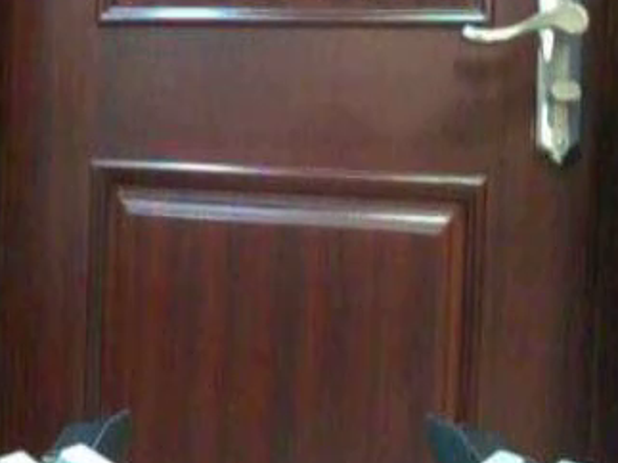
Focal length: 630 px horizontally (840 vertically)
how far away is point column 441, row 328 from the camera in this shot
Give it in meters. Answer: approximately 0.678 m
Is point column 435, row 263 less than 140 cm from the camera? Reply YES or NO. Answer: YES
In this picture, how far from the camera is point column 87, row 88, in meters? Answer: approximately 0.705 m
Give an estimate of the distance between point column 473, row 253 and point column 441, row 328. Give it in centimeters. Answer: approximately 6.9 cm
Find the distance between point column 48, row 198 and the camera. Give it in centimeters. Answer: approximately 70.7 cm
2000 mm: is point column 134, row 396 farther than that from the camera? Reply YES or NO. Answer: NO
